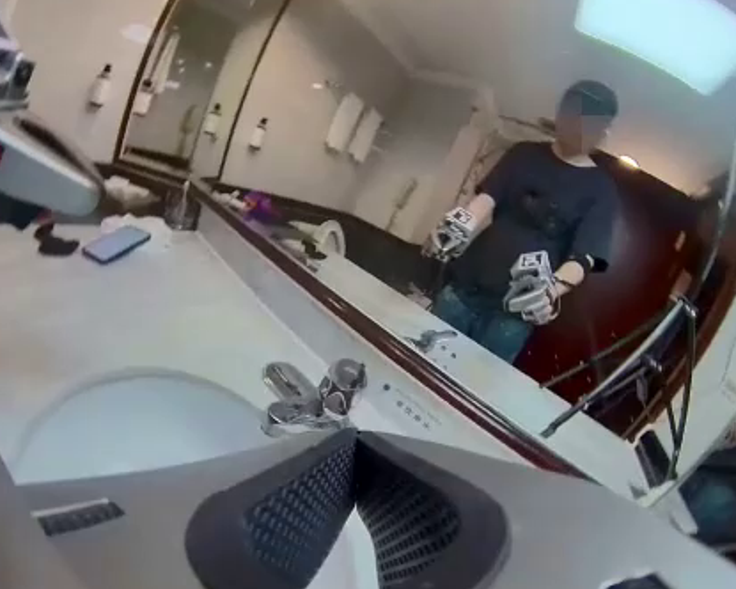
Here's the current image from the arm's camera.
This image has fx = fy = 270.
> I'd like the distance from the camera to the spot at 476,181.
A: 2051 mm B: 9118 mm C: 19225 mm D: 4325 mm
A
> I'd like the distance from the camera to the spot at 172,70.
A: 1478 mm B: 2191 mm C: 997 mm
C
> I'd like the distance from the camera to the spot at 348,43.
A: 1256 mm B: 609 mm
A
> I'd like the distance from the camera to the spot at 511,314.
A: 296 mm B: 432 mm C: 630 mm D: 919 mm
D
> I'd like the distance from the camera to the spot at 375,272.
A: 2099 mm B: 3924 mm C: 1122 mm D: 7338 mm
A
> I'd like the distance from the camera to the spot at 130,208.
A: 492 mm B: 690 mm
B
